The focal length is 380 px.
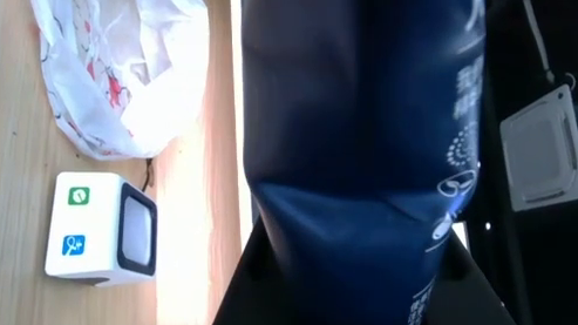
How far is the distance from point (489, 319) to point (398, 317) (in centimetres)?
1.9

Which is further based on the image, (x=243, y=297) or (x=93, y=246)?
(x=93, y=246)

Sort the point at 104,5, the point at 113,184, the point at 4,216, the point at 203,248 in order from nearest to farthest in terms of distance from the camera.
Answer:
the point at 4,216, the point at 113,184, the point at 104,5, the point at 203,248

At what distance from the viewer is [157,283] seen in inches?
27.85

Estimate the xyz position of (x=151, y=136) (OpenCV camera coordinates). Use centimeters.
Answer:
(-18.9, -3.5, 55.4)

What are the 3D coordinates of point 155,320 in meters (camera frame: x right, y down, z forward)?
(-0.230, 0.275, 0.673)

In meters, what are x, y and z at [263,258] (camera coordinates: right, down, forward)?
(-0.006, 0.021, 0.086)

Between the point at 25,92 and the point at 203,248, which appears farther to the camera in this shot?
the point at 203,248

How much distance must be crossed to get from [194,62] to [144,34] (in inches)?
3.33

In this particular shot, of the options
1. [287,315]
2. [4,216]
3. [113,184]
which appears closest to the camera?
[287,315]

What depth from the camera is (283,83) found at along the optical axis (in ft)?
0.18

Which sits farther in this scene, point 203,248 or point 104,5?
point 203,248

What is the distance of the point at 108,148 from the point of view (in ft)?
1.49

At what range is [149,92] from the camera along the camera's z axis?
0.59 m

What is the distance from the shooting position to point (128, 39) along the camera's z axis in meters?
0.60

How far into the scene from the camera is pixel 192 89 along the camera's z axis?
0.62 meters

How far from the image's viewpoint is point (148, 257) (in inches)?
16.70

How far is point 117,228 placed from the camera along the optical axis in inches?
14.36

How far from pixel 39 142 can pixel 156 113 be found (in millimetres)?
228

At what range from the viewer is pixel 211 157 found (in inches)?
31.01

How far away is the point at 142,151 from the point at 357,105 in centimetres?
51.4

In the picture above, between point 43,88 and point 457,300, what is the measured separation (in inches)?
16.36

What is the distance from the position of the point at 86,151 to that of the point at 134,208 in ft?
0.26
